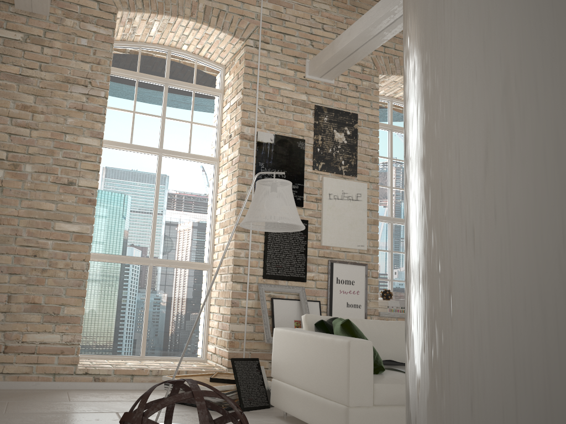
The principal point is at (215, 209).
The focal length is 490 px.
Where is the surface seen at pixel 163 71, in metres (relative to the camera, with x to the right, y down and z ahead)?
(-0.62, -1.65, 5.90)

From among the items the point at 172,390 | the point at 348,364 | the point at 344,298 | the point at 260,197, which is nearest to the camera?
the point at 172,390

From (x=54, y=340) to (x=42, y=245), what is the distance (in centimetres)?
86

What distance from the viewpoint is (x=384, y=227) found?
260 inches

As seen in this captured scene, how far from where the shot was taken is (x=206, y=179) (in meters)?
5.87

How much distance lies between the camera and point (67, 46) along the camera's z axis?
15.9 feet

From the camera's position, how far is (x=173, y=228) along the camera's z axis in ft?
18.5

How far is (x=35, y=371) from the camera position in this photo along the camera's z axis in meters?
4.32

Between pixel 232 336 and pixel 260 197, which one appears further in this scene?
pixel 232 336

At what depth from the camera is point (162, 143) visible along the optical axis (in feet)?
18.8

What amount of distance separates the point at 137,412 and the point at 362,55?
4.55 metres

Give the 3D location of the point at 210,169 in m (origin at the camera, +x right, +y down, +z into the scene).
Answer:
(-0.06, -0.48, 5.91)

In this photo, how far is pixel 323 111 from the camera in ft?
18.8

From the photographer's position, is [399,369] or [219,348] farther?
[219,348]

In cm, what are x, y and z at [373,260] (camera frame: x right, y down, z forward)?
(182, 58, 565)

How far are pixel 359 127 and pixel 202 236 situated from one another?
7.46 ft

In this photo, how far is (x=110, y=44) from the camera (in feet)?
16.4

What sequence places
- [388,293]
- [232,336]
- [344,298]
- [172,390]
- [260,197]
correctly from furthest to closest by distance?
[388,293] > [344,298] > [232,336] > [260,197] > [172,390]

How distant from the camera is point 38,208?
4533 mm

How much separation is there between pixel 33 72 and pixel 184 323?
3053 mm

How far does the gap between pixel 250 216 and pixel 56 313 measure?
222 cm

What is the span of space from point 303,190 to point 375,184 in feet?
3.26

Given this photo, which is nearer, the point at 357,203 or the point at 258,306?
the point at 258,306
